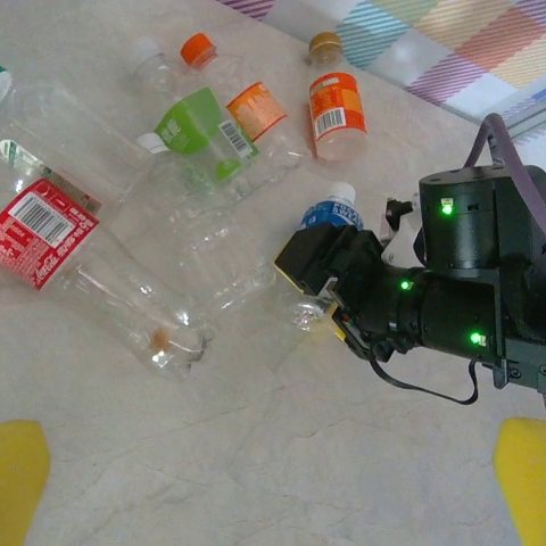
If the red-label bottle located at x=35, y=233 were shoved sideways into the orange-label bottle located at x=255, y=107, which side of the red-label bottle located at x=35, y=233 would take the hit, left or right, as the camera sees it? Right
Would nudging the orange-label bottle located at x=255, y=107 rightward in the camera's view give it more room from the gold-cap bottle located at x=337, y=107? No
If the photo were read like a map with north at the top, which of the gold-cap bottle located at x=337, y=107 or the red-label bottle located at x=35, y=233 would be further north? The gold-cap bottle
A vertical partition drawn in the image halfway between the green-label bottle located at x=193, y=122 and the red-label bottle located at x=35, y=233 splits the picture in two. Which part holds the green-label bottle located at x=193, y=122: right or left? Right
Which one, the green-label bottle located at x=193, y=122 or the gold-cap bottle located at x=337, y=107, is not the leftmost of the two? The gold-cap bottle
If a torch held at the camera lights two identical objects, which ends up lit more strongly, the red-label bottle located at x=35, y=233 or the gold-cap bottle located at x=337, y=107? The red-label bottle
